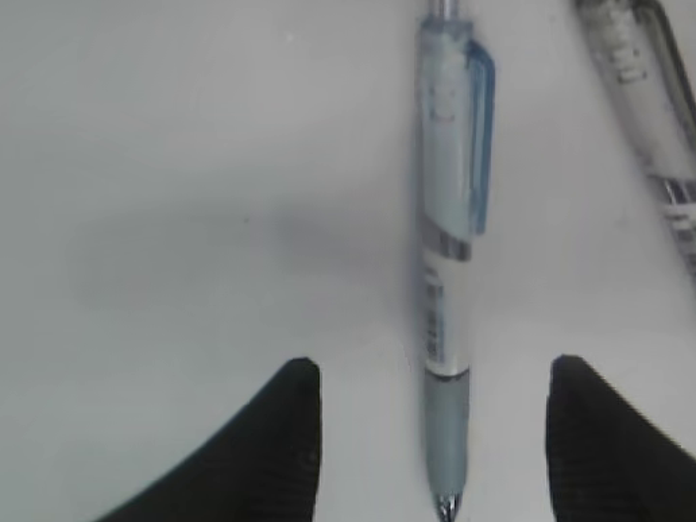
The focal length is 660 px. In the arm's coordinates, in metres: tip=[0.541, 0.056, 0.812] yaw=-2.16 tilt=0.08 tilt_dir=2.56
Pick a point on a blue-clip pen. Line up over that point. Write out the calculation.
Blue-clip pen: at (447, 234)
Going straight down, the gripper lands at: (433, 294)
Gap right in the picture ≈ 0.002 m
Gap up in the picture ≈ 0.016 m
Picture right, in the arm's axes = (cos(yaw), sin(yaw)) = (cos(-2.16), sin(-2.16)) = (-0.556, -0.831)
Picture up, in the arm's axes = (-sin(yaw), cos(yaw)) = (0.831, -0.556)
Move = gap right × picture right + gap up × picture up = 0.002 × (-0.556, -0.831) + 0.016 × (0.831, -0.556) = (0.012, -0.011) m
Target = tip + move = (0.541, 0.056) + (0.012, -0.011) = (0.553, 0.045) m
Distance to move = √(0.012² + (-0.011)²) = 0.016 m
Lined up before the move (within 0.02 m)? 0.016 < 0.02, so yes
